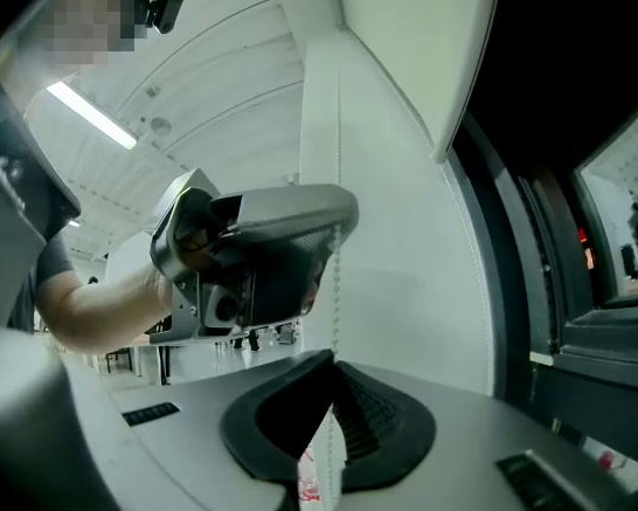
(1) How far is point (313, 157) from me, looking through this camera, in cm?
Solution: 29.7 centimetres
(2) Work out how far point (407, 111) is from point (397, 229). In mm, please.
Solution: 265 millimetres
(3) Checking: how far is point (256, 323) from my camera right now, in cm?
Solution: 13.8 centimetres
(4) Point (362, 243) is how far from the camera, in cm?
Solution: 23.2 centimetres
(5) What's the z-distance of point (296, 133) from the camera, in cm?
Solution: 155.1 centimetres
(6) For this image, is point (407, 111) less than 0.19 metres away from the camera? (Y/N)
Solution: N
